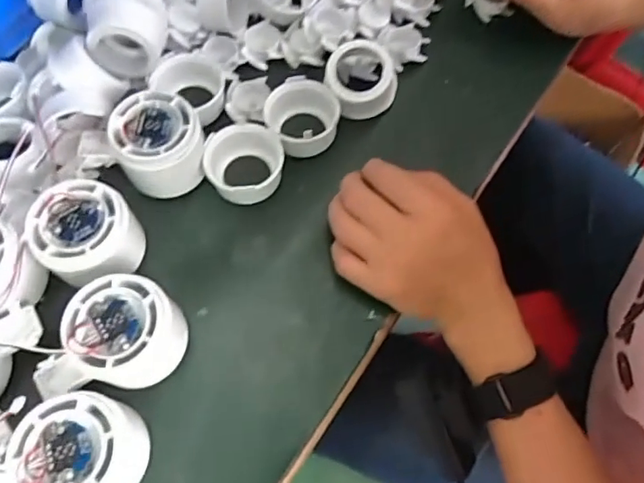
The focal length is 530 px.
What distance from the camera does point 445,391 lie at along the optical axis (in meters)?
0.329

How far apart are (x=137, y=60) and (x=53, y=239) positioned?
0.510ft

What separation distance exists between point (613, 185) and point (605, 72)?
0.529m

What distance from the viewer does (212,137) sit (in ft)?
1.202

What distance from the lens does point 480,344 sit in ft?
1.077

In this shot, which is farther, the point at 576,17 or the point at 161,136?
the point at 576,17

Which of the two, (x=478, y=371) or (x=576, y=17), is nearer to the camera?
(x=478, y=371)

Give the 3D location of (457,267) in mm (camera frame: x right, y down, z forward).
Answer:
(82, 16, 320)

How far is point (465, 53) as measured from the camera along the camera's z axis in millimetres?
458

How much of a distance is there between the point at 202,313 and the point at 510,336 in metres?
0.194

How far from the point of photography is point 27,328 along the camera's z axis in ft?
1.028

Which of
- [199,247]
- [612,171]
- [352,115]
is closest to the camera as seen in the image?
[199,247]

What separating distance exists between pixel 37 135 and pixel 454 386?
31.0 cm

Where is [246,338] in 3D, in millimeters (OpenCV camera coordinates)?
(-49, 63, 342)

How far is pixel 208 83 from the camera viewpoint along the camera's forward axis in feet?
1.365

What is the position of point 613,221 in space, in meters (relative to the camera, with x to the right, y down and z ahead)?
(0.352, -0.024, 0.639)

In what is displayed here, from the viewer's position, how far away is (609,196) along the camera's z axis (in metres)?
0.616

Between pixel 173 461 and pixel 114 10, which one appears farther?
pixel 114 10

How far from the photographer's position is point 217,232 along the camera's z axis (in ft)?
1.203

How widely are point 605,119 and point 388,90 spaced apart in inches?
33.42

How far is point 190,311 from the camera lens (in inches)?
13.44

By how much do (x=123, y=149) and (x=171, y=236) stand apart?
0.216ft

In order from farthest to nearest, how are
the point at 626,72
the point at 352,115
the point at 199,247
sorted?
the point at 626,72 > the point at 352,115 > the point at 199,247
